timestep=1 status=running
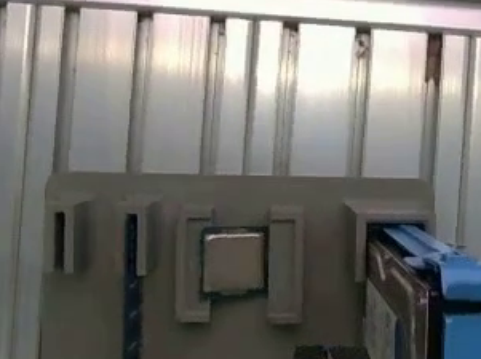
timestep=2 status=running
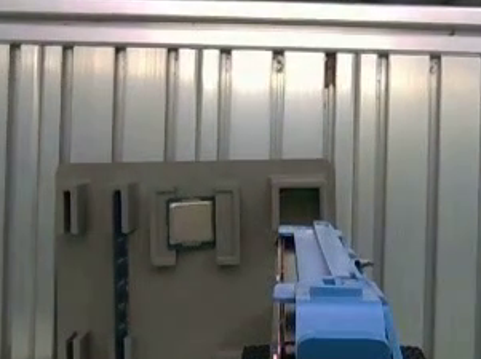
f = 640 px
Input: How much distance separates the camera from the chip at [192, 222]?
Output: 464 millimetres.
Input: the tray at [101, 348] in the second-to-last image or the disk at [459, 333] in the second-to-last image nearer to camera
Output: The disk.
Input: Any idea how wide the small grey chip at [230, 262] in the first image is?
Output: 32 millimetres.
